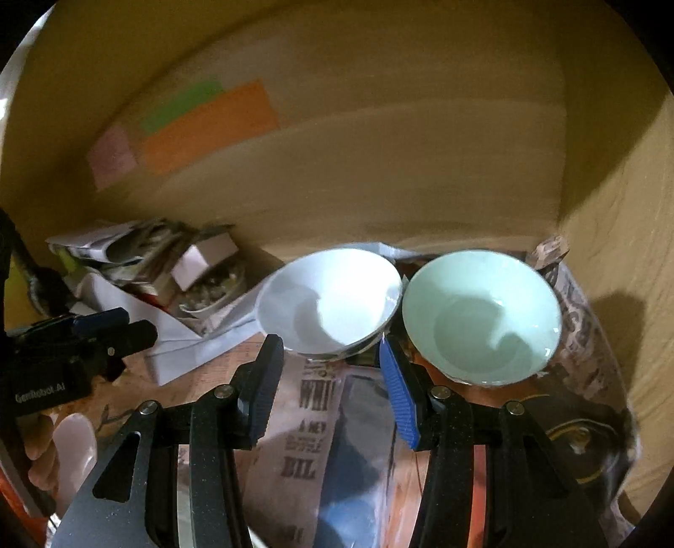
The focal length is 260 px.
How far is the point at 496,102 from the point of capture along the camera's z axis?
0.17 meters

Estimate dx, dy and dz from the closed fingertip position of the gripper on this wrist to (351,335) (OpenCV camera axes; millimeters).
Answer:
(22, 20, 135)

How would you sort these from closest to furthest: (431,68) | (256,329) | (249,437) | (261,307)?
1. (249,437)
2. (431,68)
3. (261,307)
4. (256,329)

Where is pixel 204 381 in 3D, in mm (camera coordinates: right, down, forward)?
(-147, 118, 263)

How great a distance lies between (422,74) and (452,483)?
0.28 metres

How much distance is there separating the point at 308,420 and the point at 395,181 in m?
0.25

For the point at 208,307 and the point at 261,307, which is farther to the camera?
the point at 208,307

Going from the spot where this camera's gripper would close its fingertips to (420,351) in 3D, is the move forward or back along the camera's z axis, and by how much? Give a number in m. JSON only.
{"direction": "forward", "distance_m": 0.052}

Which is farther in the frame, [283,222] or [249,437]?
[283,222]

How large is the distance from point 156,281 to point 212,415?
31.4 cm

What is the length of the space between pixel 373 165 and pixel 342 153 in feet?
0.12

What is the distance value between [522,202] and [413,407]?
28.7 cm

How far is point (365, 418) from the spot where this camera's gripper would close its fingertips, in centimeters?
11.0

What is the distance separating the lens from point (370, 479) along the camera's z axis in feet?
0.50

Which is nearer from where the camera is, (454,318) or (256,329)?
(454,318)

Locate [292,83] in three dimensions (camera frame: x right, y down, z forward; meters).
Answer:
(-0.037, -0.196, 0.205)

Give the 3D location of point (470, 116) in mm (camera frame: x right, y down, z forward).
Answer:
(139, -160, 192)

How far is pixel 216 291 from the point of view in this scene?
315mm

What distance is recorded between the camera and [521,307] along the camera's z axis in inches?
7.88

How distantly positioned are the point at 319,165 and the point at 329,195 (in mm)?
38

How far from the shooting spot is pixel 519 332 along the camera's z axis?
19.5cm

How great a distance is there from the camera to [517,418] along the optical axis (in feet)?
0.18

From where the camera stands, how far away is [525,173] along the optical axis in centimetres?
21.1

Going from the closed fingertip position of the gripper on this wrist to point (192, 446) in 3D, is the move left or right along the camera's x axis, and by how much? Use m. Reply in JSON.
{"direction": "left", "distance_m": 0.037}

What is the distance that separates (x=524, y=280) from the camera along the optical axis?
0.660 ft

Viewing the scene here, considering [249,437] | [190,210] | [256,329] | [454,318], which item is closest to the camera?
[249,437]

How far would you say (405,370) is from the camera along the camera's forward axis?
0.290 feet
